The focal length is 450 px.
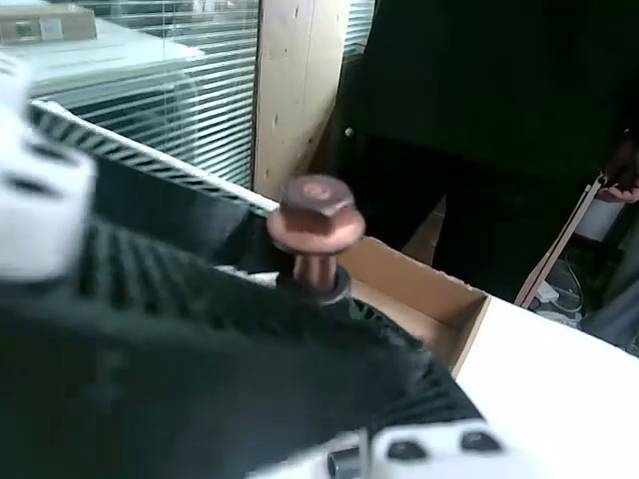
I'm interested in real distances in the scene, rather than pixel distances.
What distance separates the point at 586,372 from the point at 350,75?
4.038 feet

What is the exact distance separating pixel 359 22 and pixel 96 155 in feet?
4.734

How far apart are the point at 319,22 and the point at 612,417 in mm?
1101

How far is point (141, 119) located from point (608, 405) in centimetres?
84.5

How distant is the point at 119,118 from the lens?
32.21 inches

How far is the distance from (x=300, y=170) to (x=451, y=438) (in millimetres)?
1318

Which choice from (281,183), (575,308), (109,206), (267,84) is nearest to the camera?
(109,206)

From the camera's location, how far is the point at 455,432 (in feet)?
0.262

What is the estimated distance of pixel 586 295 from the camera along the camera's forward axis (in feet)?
5.189

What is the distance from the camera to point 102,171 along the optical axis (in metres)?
0.097

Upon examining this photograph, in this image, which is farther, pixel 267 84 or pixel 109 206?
pixel 267 84

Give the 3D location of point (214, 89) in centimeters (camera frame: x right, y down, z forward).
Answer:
(-24.8, -32.5, 97.5)

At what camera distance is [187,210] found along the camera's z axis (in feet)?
0.341

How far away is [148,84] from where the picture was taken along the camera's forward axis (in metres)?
0.840

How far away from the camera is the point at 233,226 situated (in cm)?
10.9

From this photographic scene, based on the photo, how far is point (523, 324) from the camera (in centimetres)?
44.1

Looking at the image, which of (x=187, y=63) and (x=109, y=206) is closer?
(x=109, y=206)

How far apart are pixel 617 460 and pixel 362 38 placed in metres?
1.366

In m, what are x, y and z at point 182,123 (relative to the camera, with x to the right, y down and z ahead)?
(-0.304, -0.242, 0.937)

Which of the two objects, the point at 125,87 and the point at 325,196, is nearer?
the point at 325,196

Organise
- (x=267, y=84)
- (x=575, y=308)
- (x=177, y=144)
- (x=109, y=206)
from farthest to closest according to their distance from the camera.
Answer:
(x=575, y=308) > (x=267, y=84) > (x=177, y=144) > (x=109, y=206)

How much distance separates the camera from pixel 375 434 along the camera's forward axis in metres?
0.081

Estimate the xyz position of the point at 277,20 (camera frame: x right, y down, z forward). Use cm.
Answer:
(-11.8, -50.0, 102.9)
